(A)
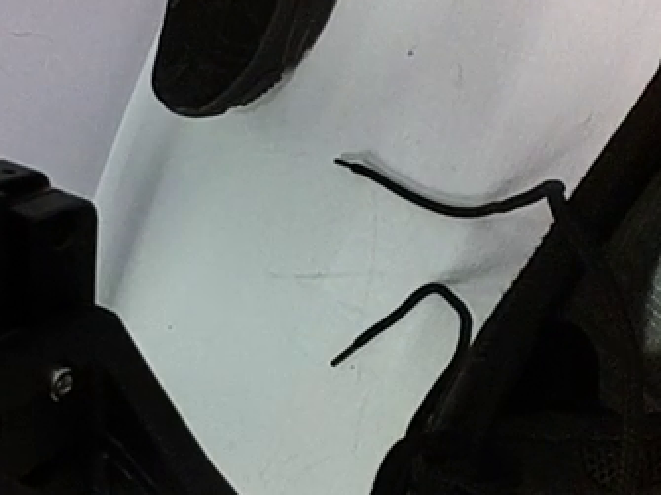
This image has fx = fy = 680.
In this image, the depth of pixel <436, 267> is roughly 11.1 inches.
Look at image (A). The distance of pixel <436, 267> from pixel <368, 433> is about 3.1 inches.
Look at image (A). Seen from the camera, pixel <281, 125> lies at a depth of 15.6 inches.
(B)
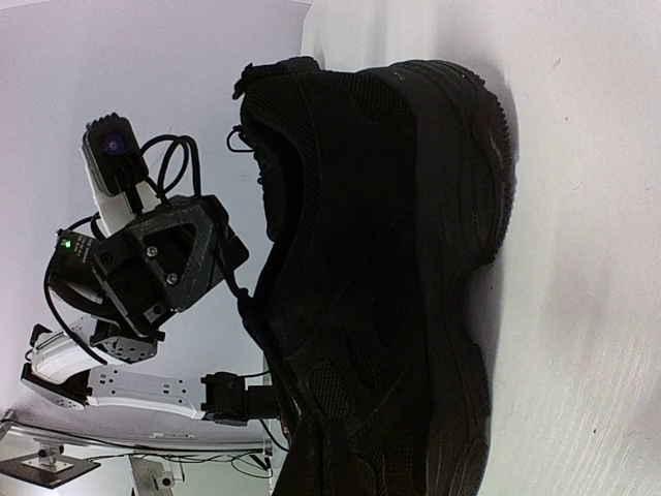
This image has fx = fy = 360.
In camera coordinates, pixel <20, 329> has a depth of 24.5 inches.
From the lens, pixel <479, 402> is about 5.6 inches away.
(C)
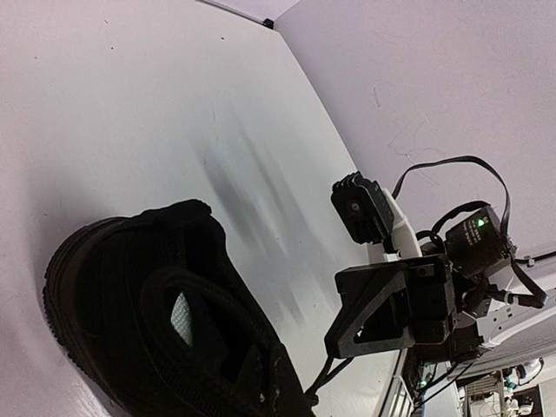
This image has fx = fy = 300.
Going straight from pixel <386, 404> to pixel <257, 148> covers 16.7 inches.
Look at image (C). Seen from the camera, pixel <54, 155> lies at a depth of 6.6 inches.
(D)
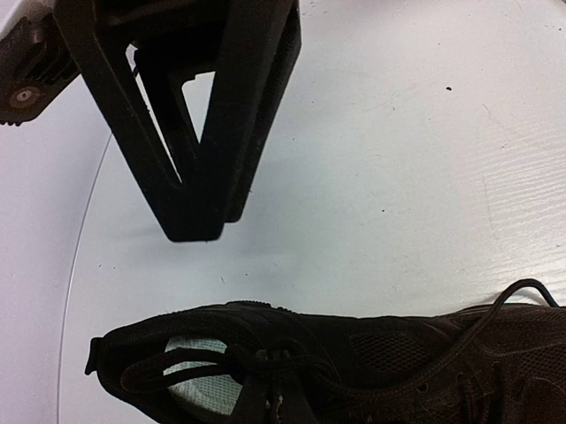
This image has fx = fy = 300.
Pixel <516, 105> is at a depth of 6.4 inches.
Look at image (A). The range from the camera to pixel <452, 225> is 11.0 inches.
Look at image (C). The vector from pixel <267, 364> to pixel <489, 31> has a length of 26.6 inches.
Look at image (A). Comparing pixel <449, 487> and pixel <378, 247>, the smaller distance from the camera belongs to pixel <449, 487>.
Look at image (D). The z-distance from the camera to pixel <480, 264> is 5.8 inches.
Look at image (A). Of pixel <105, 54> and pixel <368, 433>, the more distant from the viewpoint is pixel <105, 54>.
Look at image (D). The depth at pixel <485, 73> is 7.3 inches.
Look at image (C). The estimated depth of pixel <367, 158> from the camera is 24.9 inches.
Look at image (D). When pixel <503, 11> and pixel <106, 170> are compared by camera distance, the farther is pixel <106, 170>.
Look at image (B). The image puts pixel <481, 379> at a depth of 5.8 inches.
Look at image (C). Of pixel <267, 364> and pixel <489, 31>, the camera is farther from pixel <489, 31>.
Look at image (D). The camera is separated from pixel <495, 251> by 5.7 inches.
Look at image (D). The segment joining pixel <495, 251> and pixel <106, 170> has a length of 20.9 inches.
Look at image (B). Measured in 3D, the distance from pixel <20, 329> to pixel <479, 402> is 37.0 inches.
